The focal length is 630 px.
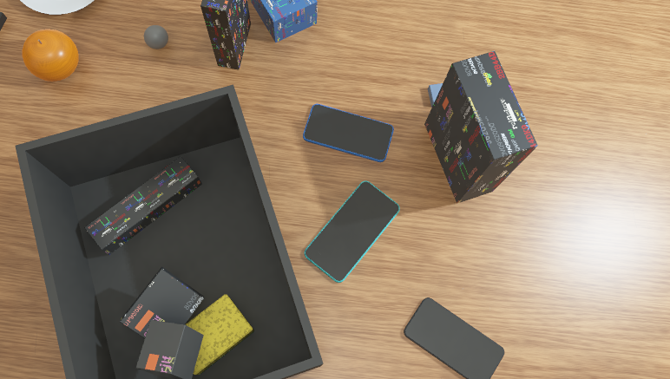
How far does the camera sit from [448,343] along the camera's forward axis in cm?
96.0

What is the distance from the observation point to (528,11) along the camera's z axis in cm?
114.3

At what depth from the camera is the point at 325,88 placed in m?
1.083

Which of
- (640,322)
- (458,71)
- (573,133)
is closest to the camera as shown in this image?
(458,71)

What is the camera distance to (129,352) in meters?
0.943

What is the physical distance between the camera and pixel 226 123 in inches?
38.54

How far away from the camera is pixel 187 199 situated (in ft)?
3.326

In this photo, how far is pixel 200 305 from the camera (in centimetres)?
96.7

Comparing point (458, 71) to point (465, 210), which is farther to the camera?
point (465, 210)

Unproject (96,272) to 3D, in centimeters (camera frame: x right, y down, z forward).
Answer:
(-36.4, 12.7, 97.5)

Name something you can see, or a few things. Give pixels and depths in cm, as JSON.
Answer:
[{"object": "phone", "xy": [348, 133], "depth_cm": 105.2}, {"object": "box", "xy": [162, 303], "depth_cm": 89.0}, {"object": "sponge", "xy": [219, 331], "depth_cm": 92.2}]

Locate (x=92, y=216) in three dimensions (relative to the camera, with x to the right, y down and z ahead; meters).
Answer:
(-0.380, 0.042, 1.000)

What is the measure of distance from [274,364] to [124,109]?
0.484 metres

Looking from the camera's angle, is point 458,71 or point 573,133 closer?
point 458,71

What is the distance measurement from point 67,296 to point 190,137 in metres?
0.295

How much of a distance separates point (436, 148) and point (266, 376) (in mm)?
472

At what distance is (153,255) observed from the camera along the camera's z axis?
0.986 metres

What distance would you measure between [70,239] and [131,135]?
0.580ft
